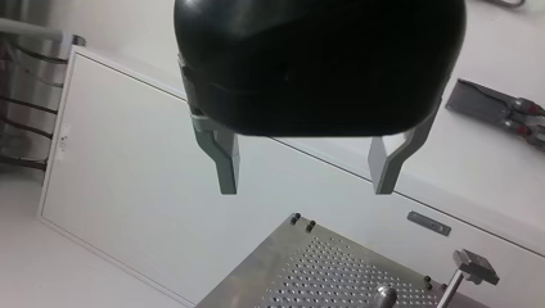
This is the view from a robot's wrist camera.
the white wall panel at <129, 193> depth from viewpoint: 1.4 m.
point <531, 290> vs point <129, 77> farther: Point <129, 77>.
point <453, 100> ↔ the white wall panel at <129, 193> distance: 1.1 m.
